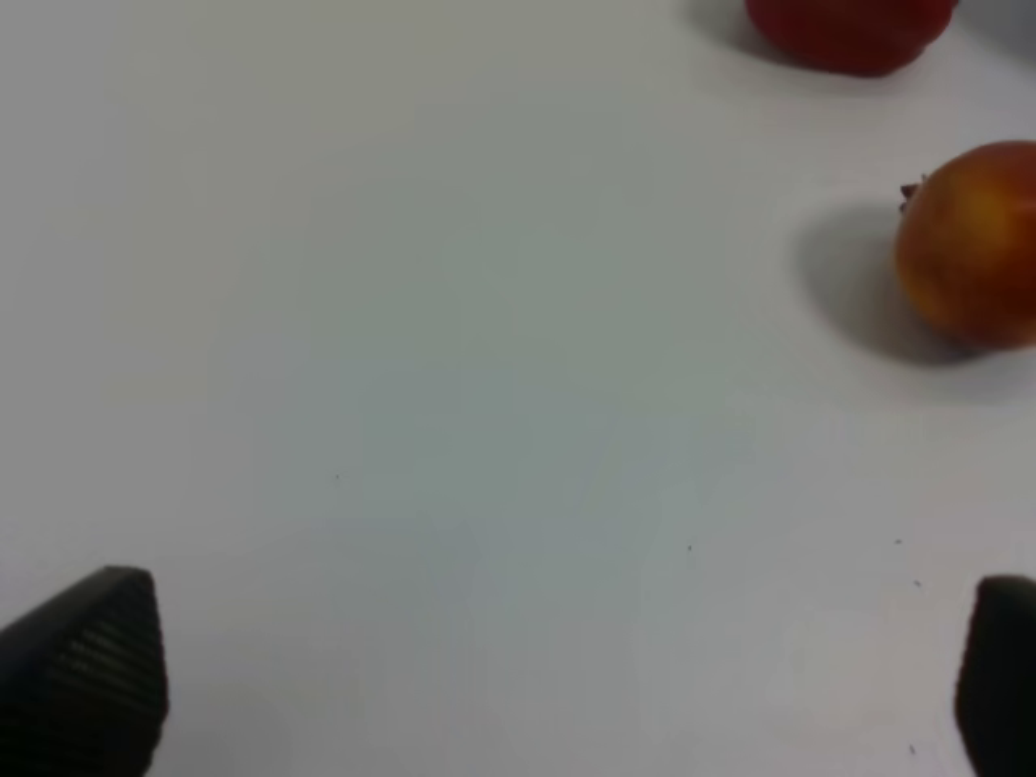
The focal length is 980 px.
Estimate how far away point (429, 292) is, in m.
0.424
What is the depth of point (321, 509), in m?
0.368
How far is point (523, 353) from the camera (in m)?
0.406
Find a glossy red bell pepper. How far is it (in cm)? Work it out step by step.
Position in the image: (850, 28)
Edge pixels: (766, 38), (934, 38)
Size in pixels = 934 - 766 = 168 px
Actual size ~ 7.8 cm
Depth = focal length * actual size / size in pixels = 980 * 7.8 / 168 = 45.5 cm
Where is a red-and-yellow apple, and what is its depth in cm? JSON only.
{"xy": [973, 245], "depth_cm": 36.9}
